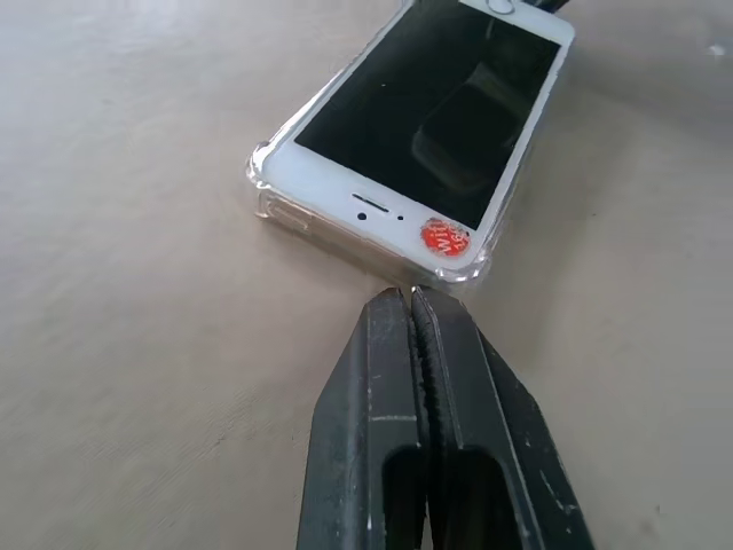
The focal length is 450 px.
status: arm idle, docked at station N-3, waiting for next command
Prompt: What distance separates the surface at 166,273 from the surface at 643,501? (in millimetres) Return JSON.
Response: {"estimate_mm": 113}

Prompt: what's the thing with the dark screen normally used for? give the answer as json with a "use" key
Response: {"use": "making calls, texting and running apps"}

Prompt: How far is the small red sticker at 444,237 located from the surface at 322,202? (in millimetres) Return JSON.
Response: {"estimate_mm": 30}

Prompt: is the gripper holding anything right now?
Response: no, the jaws are closed with nothing held between them.

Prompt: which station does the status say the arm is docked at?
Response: it's docked at station N-3.

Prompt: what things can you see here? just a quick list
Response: white phone, clear case, red sticker, dark gripper jaws, plain surface

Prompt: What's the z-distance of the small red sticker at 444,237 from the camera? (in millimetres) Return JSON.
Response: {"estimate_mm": 107}

